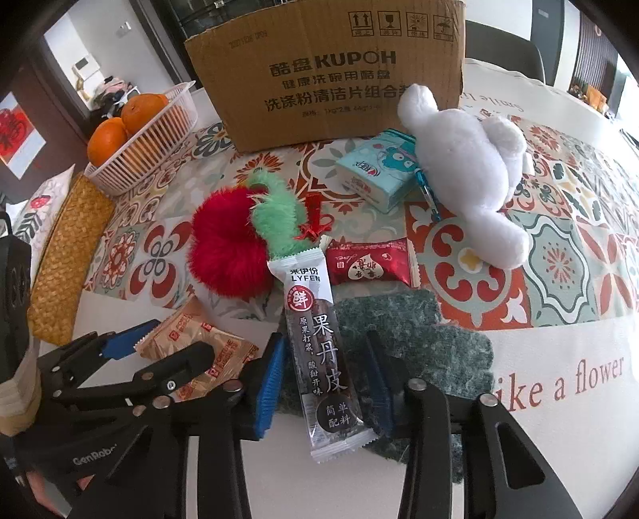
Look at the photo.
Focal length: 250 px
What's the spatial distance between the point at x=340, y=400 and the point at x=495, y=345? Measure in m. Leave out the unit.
0.105
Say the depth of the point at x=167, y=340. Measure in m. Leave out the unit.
0.131
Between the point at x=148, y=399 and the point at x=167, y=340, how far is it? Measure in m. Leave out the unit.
0.058
